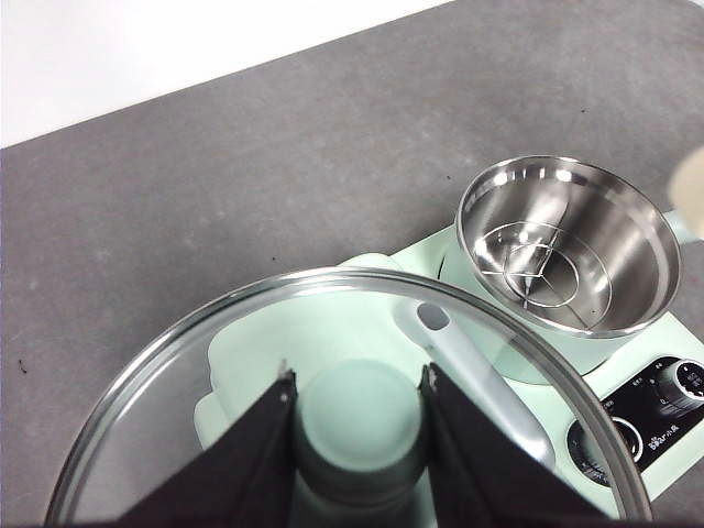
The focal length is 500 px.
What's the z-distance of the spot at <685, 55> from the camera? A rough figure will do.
about 73 cm
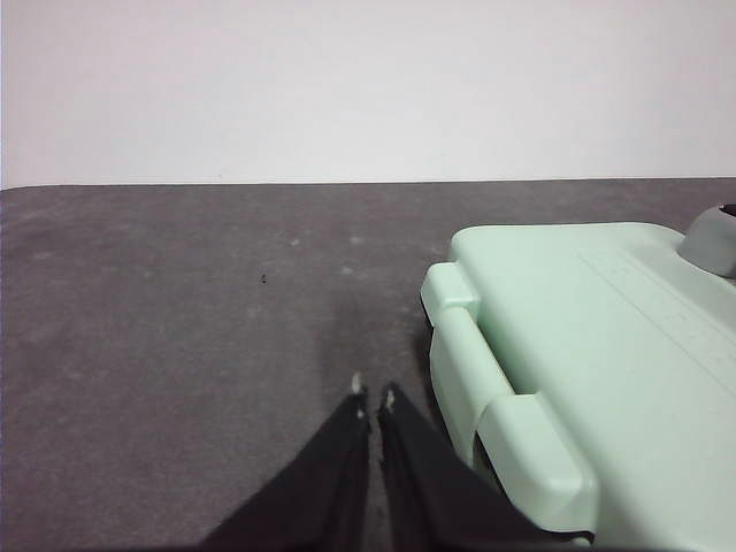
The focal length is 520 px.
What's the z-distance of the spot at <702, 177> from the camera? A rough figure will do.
about 79 cm
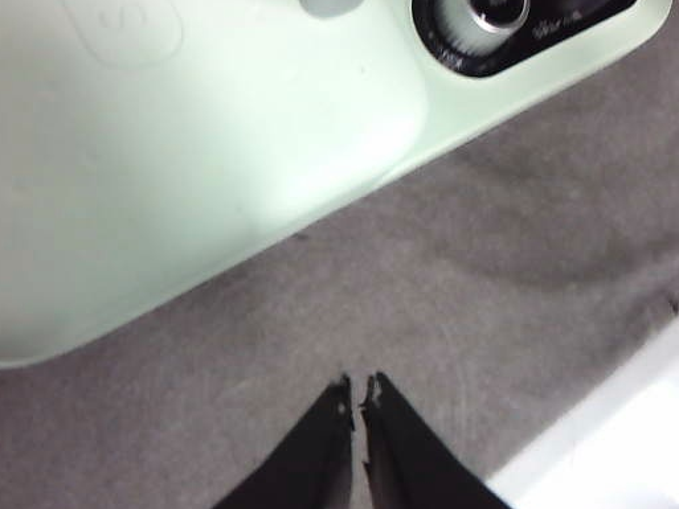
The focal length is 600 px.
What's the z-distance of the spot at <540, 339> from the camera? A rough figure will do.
about 31 cm
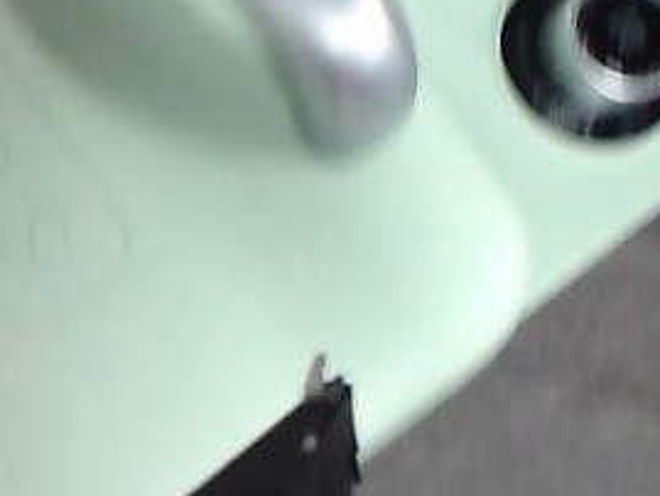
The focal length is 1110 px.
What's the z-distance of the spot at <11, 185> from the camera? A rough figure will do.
about 22 cm
